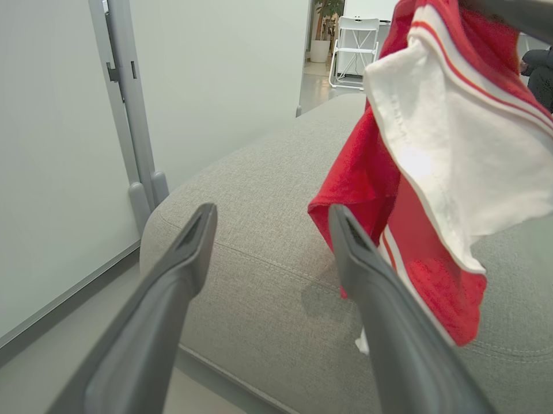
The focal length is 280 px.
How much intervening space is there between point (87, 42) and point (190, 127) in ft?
1.079

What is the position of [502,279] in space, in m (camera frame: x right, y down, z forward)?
(0.242, 0.077, 0.305)

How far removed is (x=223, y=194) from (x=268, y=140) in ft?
0.769

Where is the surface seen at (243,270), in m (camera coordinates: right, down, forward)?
(-0.038, 0.076, 0.340)

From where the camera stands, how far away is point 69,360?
1.730 ft

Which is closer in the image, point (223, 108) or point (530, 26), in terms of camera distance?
point (530, 26)

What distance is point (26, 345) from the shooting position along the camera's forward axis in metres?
0.540

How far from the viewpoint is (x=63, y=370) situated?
0.510 metres

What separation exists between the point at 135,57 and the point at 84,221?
0.362m

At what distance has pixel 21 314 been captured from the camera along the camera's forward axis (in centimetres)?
49.8

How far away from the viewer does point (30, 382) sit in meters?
0.486

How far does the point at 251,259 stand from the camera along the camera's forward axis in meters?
0.341

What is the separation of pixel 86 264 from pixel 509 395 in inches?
28.32

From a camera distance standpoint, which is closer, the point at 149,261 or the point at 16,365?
the point at 149,261

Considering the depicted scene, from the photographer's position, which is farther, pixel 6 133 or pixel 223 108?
pixel 223 108

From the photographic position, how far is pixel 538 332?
26.9 cm

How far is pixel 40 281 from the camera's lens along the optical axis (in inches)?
20.31
